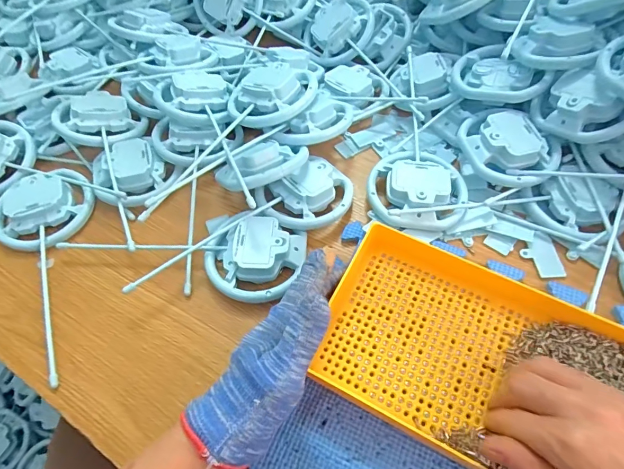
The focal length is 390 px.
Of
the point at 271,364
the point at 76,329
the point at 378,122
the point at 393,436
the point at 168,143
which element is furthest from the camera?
the point at 378,122

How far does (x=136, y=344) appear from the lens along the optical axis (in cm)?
35.5

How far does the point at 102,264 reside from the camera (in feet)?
1.35

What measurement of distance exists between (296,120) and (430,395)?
30.6 centimetres

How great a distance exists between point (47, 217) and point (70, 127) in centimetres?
12.0

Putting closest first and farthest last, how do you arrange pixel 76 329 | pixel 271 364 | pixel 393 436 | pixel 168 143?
pixel 271 364 → pixel 393 436 → pixel 76 329 → pixel 168 143

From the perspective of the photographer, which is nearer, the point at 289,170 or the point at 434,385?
the point at 434,385

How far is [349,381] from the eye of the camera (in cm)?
31.1

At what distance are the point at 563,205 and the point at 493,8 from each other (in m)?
0.27

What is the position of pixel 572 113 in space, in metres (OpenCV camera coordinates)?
(0.265, -0.122, 0.392)

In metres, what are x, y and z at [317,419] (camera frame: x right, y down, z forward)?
(0.004, 0.147, 0.307)

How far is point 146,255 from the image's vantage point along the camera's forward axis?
399mm

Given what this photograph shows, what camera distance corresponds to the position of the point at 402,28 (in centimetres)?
55.8

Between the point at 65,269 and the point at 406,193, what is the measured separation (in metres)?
0.36

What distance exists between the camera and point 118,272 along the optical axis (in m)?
0.40

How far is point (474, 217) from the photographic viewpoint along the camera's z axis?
0.41 meters

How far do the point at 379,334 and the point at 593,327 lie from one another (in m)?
0.18

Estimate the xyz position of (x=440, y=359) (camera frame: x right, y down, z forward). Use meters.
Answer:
(0.106, 0.103, 0.318)

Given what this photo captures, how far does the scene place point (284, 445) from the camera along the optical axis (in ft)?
0.98

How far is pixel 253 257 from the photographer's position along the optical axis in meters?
0.36

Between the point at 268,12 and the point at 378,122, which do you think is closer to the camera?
the point at 378,122

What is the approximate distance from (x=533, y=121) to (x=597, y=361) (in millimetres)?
252

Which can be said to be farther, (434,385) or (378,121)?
(378,121)
